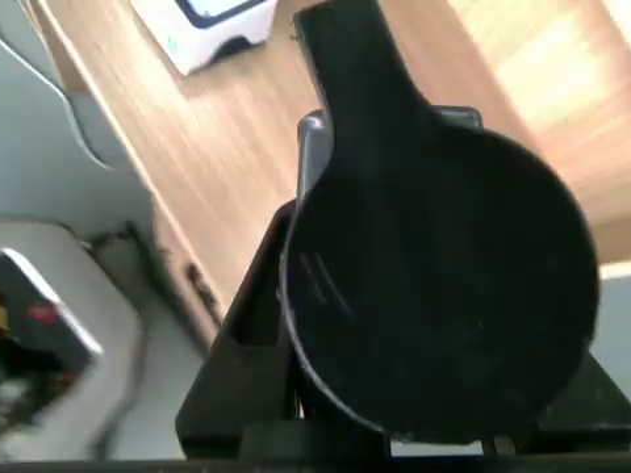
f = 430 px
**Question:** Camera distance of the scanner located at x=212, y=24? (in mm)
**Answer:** Roughly 407 mm from the viewpoint.

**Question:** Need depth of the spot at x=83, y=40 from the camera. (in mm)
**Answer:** The spot at x=83, y=40 sits about 423 mm away.

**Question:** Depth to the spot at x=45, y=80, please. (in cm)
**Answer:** 105.8 cm.

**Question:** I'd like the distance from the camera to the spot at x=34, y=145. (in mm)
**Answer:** About 1019 mm.

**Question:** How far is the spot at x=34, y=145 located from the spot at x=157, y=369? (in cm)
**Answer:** Straight line: 59.8 cm.

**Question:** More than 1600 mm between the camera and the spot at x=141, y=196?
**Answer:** No

